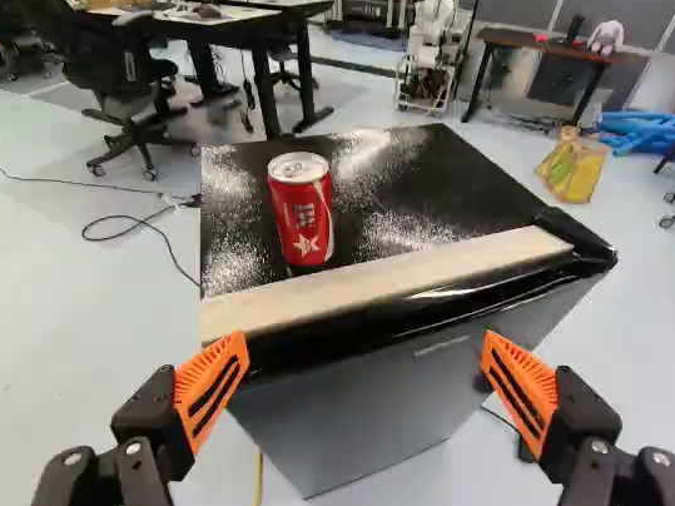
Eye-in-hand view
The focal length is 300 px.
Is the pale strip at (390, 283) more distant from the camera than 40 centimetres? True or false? false
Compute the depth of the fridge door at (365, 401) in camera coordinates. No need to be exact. 38 centimetres
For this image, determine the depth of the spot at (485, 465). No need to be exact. 83 centimetres
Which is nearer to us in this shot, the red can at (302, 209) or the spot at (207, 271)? the red can at (302, 209)
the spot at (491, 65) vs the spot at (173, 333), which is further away the spot at (491, 65)
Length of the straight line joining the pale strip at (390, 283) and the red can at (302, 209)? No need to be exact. 12 centimetres
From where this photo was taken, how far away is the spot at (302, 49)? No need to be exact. 235 centimetres
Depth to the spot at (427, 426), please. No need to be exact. 61 centimetres
